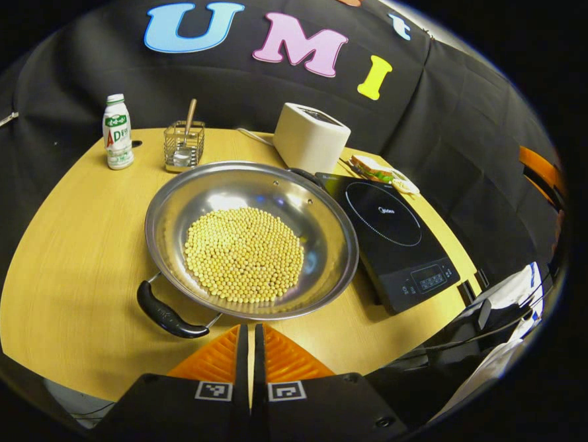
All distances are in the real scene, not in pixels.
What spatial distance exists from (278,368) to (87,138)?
2.894 feet

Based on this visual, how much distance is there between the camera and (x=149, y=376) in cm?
5.1

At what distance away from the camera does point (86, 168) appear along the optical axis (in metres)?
0.29

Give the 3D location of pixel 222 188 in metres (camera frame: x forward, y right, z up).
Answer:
(0.324, -0.112, 0.060)

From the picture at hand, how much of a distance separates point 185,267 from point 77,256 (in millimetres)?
174

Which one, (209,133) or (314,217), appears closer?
(314,217)

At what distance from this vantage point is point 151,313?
0.466 feet

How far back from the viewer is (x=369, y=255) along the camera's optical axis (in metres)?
0.31

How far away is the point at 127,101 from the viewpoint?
1.454 ft

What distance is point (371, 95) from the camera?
31.58 inches

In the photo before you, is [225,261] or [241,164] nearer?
[225,261]

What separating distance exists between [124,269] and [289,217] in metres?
0.27

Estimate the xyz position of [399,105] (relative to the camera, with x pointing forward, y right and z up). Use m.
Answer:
(0.883, 0.605, 0.699)

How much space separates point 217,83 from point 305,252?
713mm

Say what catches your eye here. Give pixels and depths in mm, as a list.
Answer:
- spoon (184, 144): 353 mm
- pot (291, 206): 354 mm
- white toaster (311, 137): 447 mm
- sandwich (372, 166): 612 mm
- induction cooktop (390, 232): 367 mm
- wooden table (73, 252): 174 mm

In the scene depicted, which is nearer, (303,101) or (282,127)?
(282,127)

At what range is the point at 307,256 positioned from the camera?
1.010ft

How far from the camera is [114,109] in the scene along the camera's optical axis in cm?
24.4
